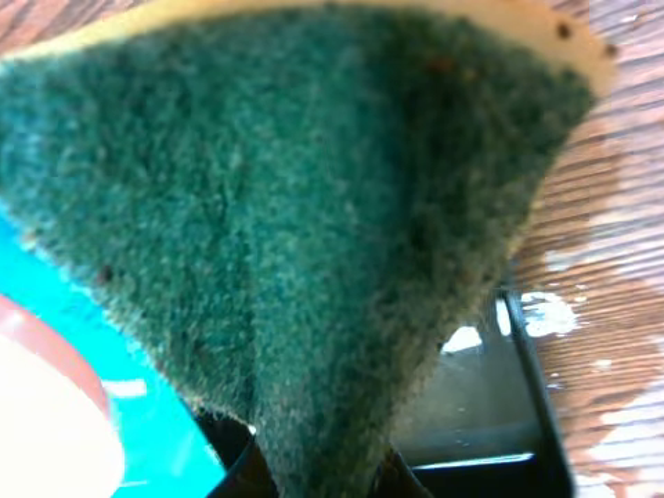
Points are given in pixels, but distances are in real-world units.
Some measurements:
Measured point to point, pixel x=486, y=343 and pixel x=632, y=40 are 5.7 in apart.
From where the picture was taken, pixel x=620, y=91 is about 7.0 in away.
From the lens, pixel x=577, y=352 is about 8.9 in away.
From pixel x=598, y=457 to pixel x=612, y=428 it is 0.9 in.
